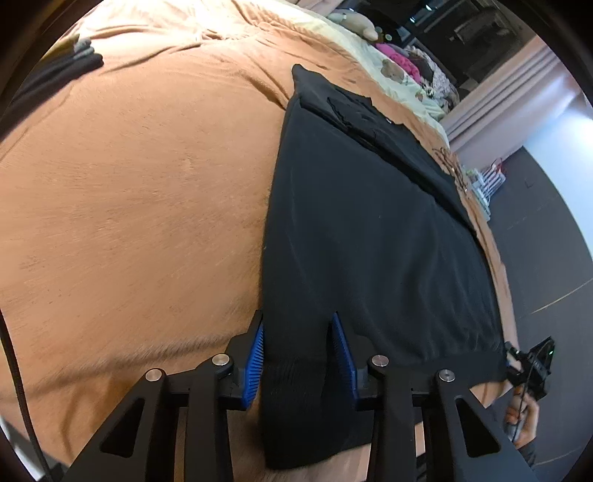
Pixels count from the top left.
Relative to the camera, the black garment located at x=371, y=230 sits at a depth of 195mm.
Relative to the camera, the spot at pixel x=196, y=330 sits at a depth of 90mm.
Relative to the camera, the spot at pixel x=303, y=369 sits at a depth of 103mm.
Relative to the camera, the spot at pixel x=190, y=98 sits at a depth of 164mm.
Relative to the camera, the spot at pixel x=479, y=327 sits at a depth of 246mm.
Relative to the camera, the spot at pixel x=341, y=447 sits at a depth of 89mm.
